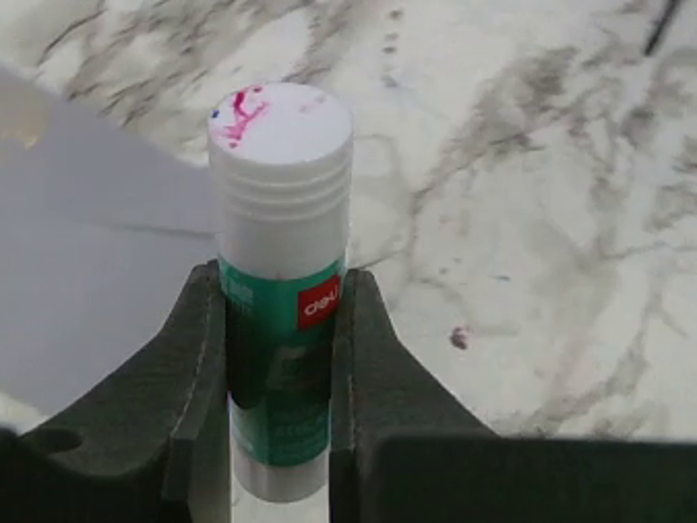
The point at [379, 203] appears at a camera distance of 361 millimetres.
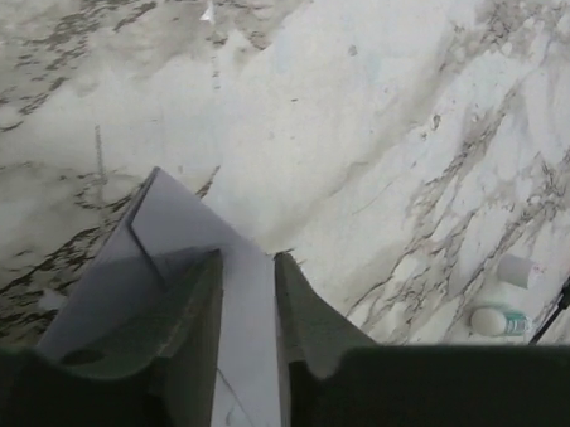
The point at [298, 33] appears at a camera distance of 160 millimetres.
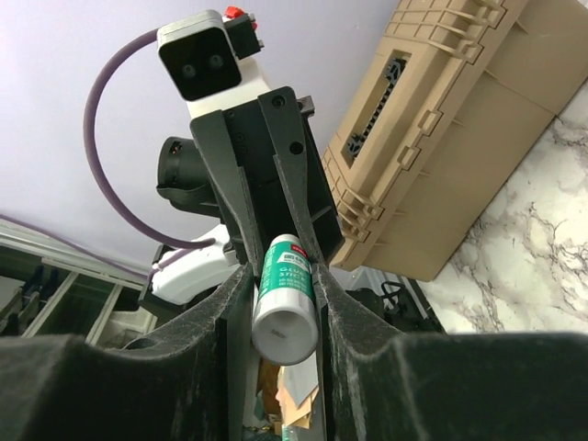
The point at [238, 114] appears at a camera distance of 212 millimetres.
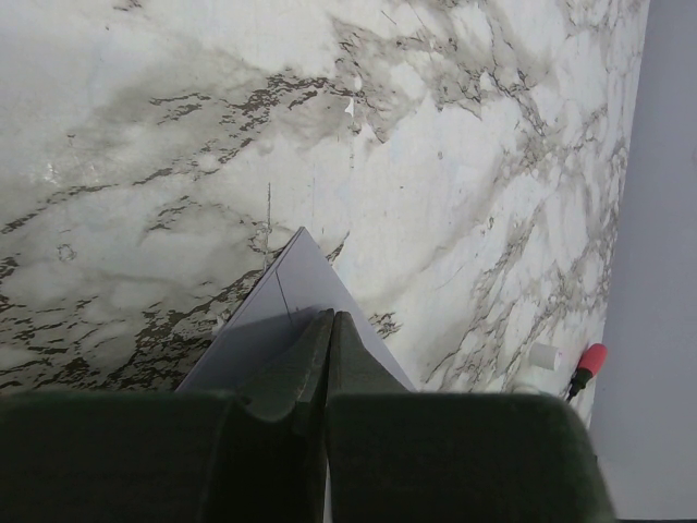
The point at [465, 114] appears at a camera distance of 213 millimetres.
